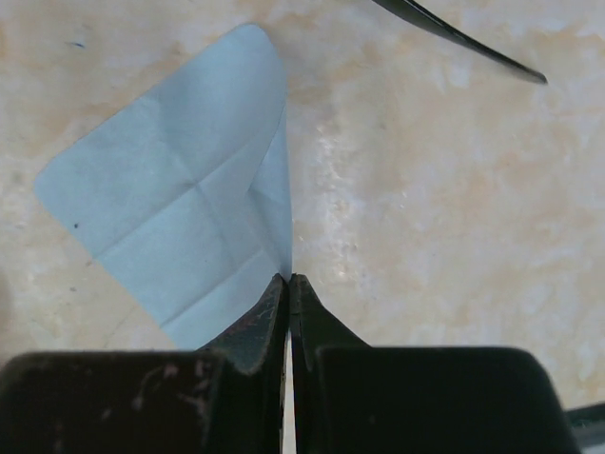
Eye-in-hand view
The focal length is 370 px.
Seen from the camera, the bench seen at column 425, row 217 lies at a depth of 215 mm.
The segment joining the bench seen at column 425, row 217 and the blue cloth seen at column 178, row 207 has a length of 137 mm.
Measured from the camera, the farther of point column 198, row 223 and point column 588, row 425 is point column 588, row 425.
The distance between the lens and the blue cloth seen at column 178, row 207 is 190 mm.
